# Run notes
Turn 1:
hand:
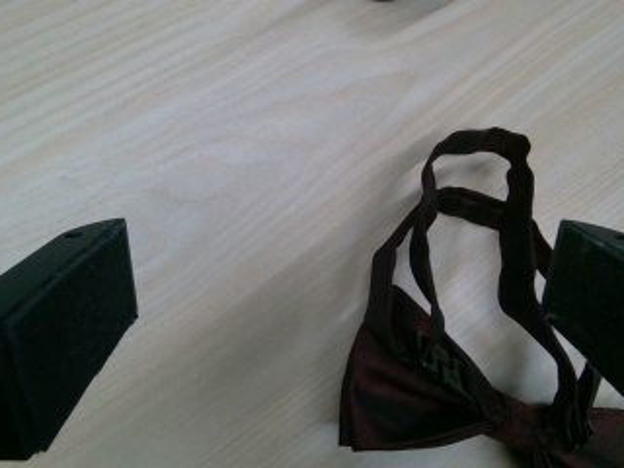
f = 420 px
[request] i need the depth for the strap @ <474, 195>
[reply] 6.6 inches
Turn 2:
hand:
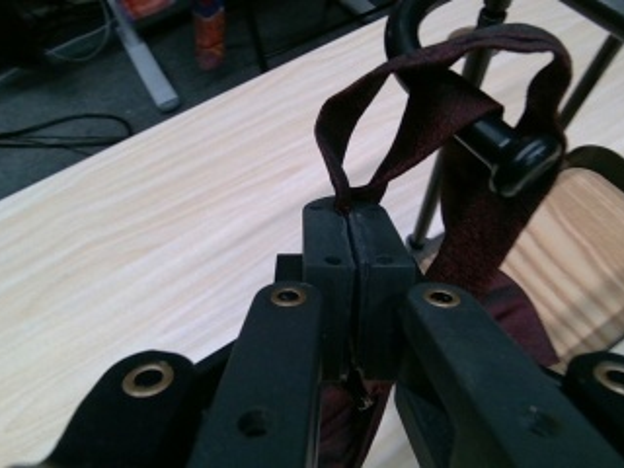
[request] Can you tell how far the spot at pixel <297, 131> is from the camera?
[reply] 13.6 inches
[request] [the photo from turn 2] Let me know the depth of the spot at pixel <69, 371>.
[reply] 10.1 inches
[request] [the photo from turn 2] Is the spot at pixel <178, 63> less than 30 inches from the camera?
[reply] No
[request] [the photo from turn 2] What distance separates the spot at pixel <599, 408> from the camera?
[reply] 2.2 inches
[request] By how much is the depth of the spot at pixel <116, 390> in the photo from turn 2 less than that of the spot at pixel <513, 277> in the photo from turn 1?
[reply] 4.3 inches
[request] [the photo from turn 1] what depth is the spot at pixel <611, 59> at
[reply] 8.0 inches
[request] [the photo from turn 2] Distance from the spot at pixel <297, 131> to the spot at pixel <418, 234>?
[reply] 6.1 inches
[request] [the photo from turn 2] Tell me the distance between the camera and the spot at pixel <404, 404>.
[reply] 3.1 inches
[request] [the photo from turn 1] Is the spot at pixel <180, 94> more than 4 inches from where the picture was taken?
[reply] Yes
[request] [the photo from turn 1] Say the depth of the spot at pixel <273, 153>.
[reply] 6.8 inches
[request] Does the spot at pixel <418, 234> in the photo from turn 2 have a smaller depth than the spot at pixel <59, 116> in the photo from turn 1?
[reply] No
